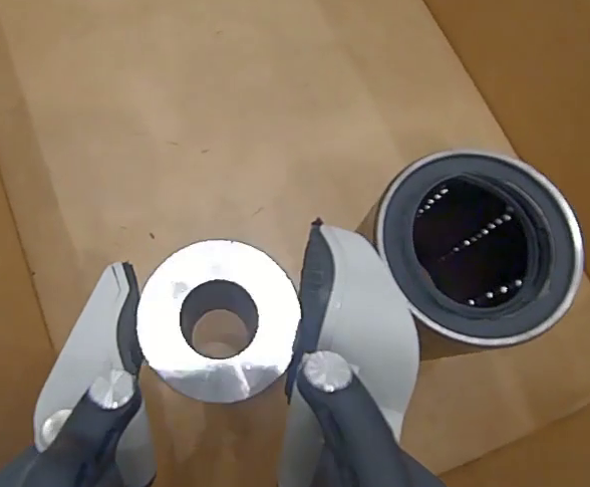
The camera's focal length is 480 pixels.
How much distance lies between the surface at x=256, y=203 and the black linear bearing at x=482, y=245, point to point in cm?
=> 8.9 cm.
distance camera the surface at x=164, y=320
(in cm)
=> 10.5 cm.
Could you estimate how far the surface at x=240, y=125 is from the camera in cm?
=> 20.1 cm.
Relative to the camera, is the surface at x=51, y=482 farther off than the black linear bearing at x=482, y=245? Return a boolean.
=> False
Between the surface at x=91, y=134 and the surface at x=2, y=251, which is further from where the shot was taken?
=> The surface at x=91, y=134.
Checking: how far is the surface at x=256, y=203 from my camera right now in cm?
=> 19.3 cm.
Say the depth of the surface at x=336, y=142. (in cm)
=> 20.3 cm.
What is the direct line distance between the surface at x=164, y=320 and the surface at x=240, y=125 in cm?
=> 11.8 cm.
